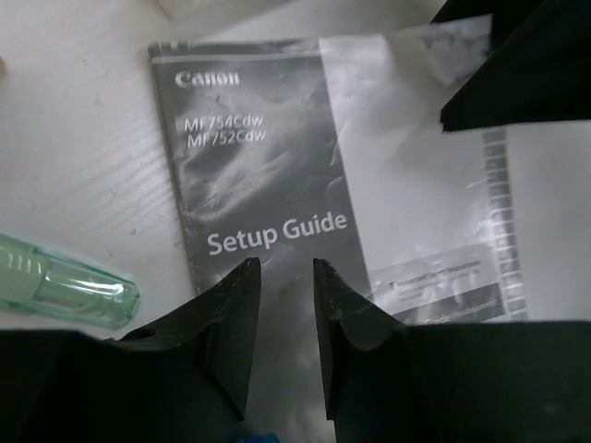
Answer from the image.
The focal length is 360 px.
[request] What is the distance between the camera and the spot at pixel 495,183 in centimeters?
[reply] 21.0 centimeters.
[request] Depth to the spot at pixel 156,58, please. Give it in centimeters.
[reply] 16.9 centimeters.
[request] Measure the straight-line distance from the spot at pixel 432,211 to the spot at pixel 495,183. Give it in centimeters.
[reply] 4.3 centimeters.
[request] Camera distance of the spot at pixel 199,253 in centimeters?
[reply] 16.8 centimeters.
